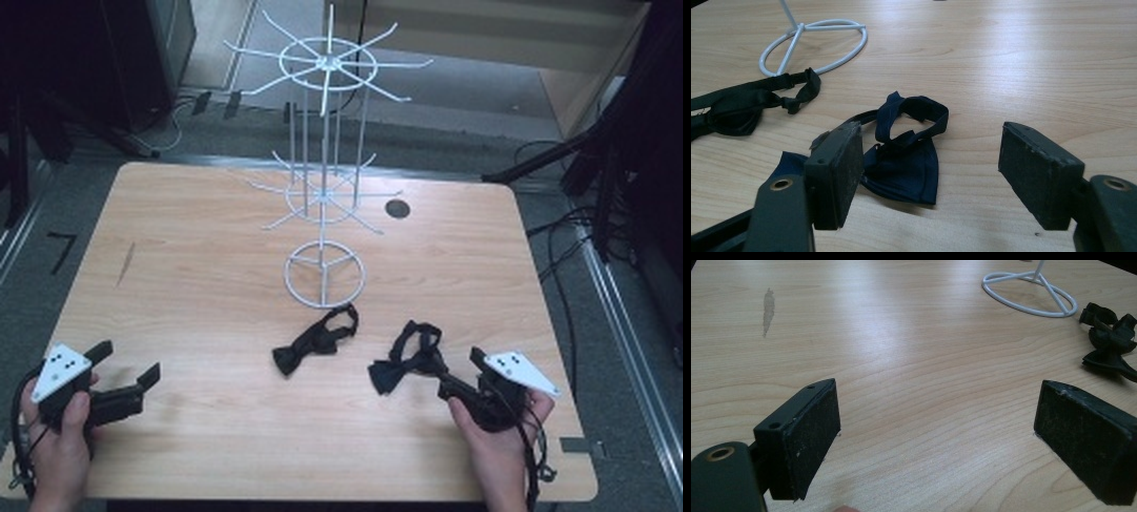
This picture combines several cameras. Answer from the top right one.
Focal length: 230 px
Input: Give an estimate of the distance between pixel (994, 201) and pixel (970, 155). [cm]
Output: 3.4cm
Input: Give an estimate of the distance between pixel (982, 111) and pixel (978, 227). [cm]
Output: 8.9cm
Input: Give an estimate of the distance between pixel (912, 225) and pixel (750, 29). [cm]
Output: 40.9cm
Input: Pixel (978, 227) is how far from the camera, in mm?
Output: 125mm
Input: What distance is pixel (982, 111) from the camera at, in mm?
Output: 181mm
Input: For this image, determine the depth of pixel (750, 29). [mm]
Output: 364mm
